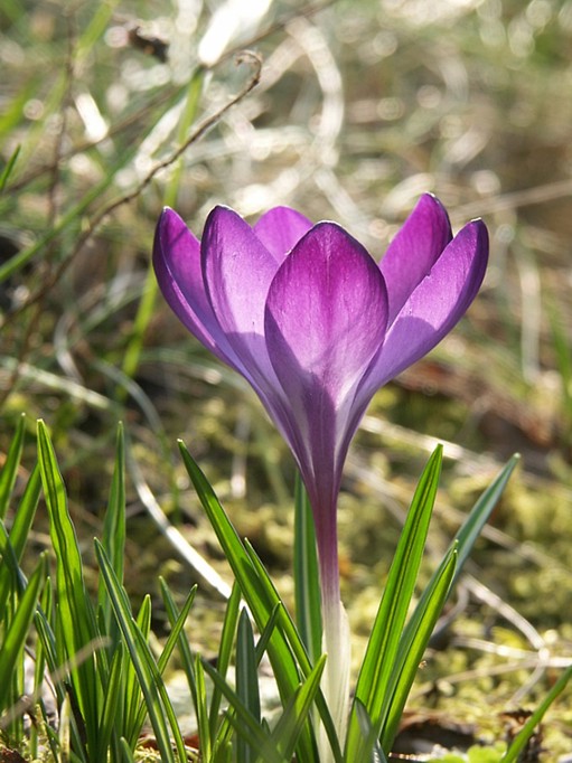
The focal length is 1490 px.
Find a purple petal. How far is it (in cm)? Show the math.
Location: (324, 344)
Edge pixels: (315, 505), (330, 223)
Apparent size = √((330 − 315)² + (505 − 223)²) = 282 px
Physical size ≈ 4.3 cm
Depth = focal length × physical size ÷ apparent size = 1490 × 4.3 ÷ 282 = 22.7 cm
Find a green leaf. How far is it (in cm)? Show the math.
Location: (69, 589)
Edge pixels: (40, 421), (96, 752)
Apparent size = √((96 − 40)² + (752 − 421)²) = 336 px
Physical size ≈ 5.4 cm
Depth = focal length × physical size ÷ apparent size = 1490 × 5.4 ÷ 336 = 23.9 cm
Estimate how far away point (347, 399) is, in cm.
24.2
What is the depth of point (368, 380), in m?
0.24
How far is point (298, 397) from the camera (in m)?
0.24
